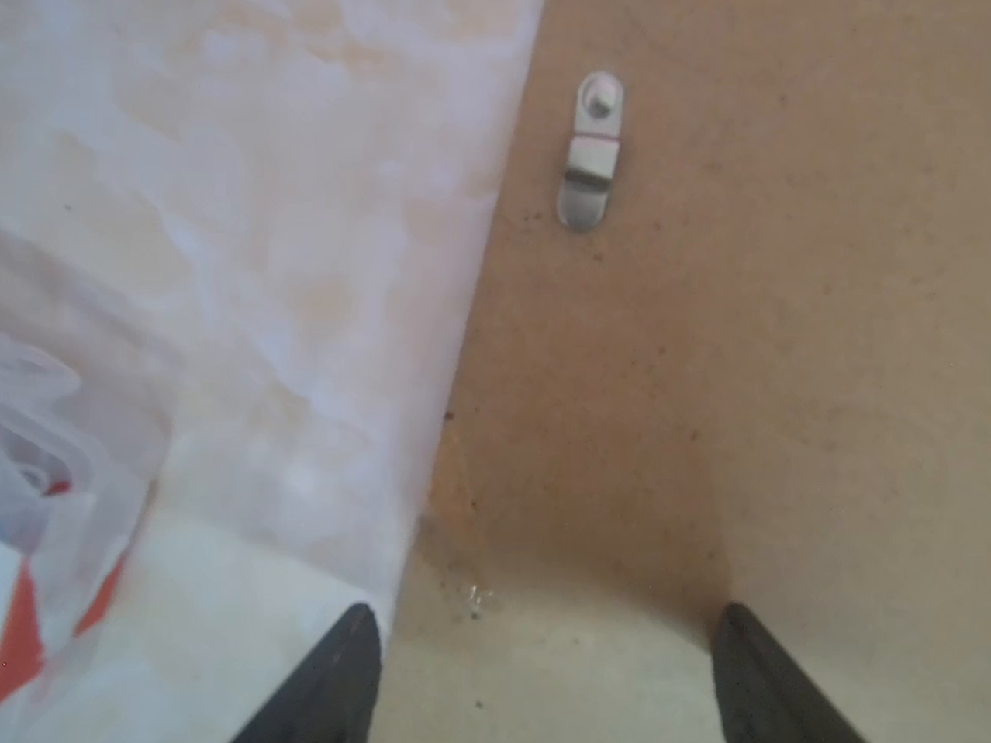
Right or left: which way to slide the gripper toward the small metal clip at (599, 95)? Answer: Right.
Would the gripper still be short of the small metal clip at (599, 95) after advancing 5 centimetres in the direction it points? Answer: No.
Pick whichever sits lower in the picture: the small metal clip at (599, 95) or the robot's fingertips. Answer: The robot's fingertips.
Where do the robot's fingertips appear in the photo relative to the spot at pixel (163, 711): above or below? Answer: Above.
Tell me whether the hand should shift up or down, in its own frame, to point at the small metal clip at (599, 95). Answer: Up.
